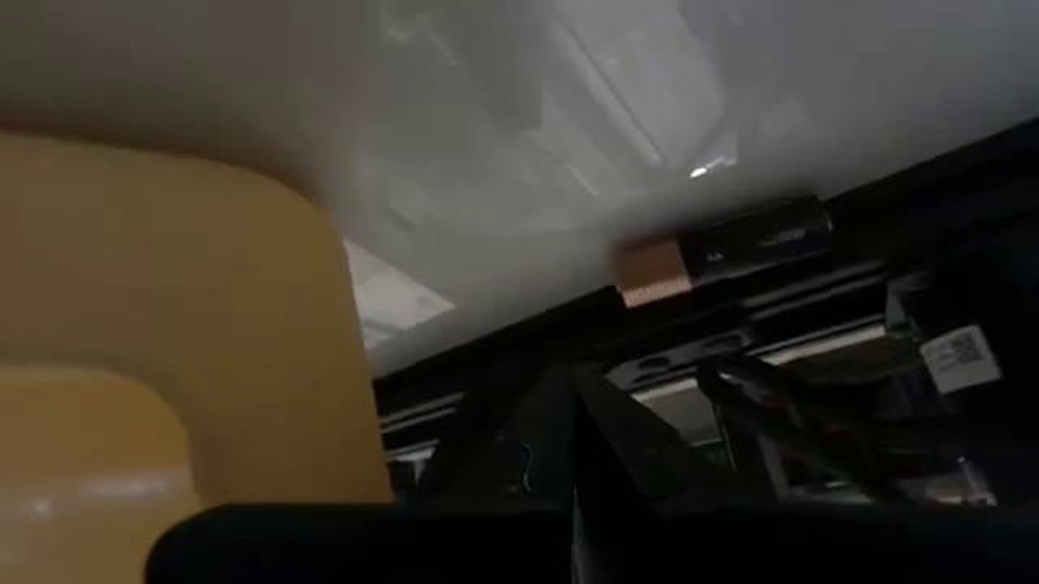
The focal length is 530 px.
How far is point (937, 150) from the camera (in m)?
0.102
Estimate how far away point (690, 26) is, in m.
0.069
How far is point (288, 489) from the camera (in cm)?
6.2
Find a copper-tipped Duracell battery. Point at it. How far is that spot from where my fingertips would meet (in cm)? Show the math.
Where the fingertips would meet: at (575, 384), depth ≈ 10.9 cm
Copper-tipped Duracell battery: at (666, 266), depth ≈ 11.9 cm
Ahead = object depth − fingertip depth = 11.9 − 10.9 = 1.0 cm
Right of the fingertips ≈ 2.2 cm
Down from the fingertips ≈ -2.5 cm
Total distance = √(ahead² + right² + down²) = √(1.0² + 2.2² + (-2.5)²) = 3.5 cm
